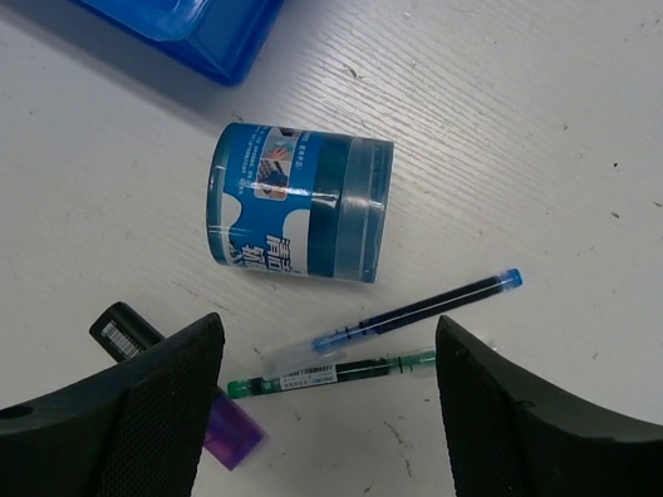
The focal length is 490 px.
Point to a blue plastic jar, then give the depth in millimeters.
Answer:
(301, 201), 191 millimeters

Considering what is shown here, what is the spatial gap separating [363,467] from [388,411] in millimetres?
35

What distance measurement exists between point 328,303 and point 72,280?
13.8cm

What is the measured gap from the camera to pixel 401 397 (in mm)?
258

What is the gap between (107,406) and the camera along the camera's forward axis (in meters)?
0.081

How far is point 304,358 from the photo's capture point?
259 mm

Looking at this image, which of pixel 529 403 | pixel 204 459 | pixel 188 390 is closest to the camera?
pixel 529 403

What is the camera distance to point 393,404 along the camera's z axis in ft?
0.849

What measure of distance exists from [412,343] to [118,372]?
18.0cm

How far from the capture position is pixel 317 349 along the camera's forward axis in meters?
0.257

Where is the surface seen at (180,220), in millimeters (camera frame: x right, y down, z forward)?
(-79, -14, 260)

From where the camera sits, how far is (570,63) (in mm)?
241

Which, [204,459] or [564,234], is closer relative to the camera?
[564,234]

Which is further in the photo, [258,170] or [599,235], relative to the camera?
[599,235]

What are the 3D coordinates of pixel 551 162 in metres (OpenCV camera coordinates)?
(0.111, -0.043, 0.245)

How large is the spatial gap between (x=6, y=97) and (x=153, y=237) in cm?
10.4

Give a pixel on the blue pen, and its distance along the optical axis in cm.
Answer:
(417,308), 25.2 cm

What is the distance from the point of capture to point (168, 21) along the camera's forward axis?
16.9 centimetres

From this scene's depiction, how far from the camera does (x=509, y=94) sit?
24.4 centimetres

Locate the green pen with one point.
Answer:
(335,372)
